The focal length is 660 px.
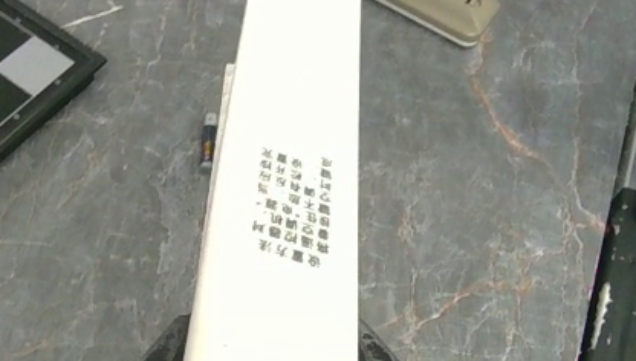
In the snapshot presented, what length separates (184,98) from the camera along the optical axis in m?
0.45

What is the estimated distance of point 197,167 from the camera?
42.2 centimetres

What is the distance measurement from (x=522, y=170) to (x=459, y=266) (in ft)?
0.29

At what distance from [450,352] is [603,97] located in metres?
0.24

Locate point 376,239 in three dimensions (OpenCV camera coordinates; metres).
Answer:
(0.036, 0.037, 0.412)

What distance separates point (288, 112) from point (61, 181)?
0.971 feet

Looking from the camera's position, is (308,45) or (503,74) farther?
(503,74)

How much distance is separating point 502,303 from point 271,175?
0.977 ft

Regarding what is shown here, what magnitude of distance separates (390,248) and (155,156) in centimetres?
16.0

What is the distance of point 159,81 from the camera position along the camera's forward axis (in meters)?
0.45

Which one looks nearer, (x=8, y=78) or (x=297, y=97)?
(x=297, y=97)

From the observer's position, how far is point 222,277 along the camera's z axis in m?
0.12

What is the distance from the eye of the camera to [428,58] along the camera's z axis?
0.50 metres

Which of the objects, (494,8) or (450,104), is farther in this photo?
(494,8)

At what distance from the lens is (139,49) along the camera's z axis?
0.47m

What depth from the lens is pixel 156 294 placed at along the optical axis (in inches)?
14.70

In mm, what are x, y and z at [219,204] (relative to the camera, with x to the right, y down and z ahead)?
(-20, 5, 132)

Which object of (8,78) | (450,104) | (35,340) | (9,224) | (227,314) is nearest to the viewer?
(227,314)

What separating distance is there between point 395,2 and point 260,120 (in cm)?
38.7

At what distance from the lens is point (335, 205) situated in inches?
5.39

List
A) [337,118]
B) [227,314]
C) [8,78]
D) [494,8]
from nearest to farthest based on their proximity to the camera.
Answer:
1. [227,314]
2. [337,118]
3. [8,78]
4. [494,8]

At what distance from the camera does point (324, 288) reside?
4.82 inches

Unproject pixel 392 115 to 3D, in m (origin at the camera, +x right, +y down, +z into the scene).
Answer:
(0.050, -0.044, 0.465)
